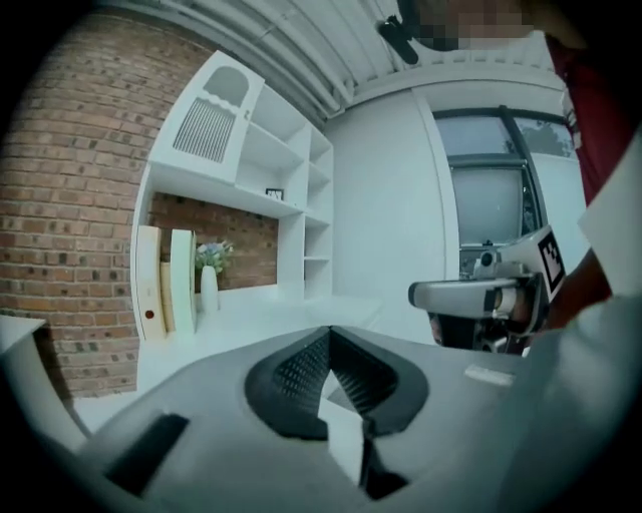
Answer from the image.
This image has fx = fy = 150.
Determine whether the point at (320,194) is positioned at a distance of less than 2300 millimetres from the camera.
Yes.
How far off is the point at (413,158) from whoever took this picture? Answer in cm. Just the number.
97.8
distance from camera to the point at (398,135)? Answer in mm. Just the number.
1036
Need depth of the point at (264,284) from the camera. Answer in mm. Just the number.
957
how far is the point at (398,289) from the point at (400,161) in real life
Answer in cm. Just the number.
100.9
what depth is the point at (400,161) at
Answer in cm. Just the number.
103.7
